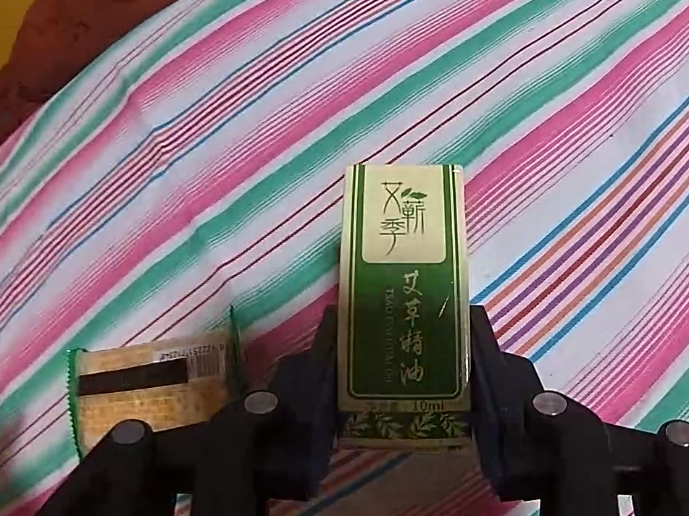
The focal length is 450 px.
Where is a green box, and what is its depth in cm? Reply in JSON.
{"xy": [405, 394], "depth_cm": 9.4}
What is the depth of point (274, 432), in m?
0.073
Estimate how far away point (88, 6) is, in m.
0.290
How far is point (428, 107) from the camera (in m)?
0.205
